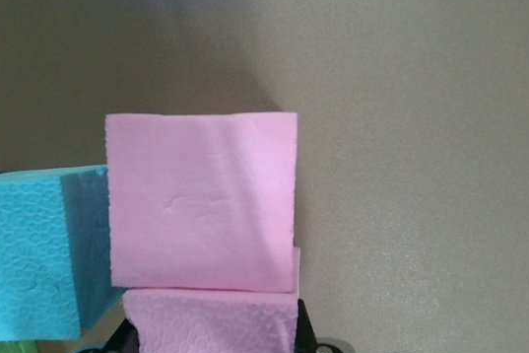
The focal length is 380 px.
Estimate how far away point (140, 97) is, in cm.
18.3
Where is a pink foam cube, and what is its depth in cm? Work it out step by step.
Position in the image: (214, 348)
Edge pixels: (140, 351), (293, 351)
Apparent size = 293 - 140 = 153 px
Physical size ≈ 5.1 cm
Depth = focal length * physical size / apparent size = 380 * 5.1 / 153 = 12.7 cm
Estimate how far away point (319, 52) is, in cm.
17.3
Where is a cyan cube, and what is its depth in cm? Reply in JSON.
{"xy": [1, 255], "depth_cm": 13.1}
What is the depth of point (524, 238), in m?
0.175
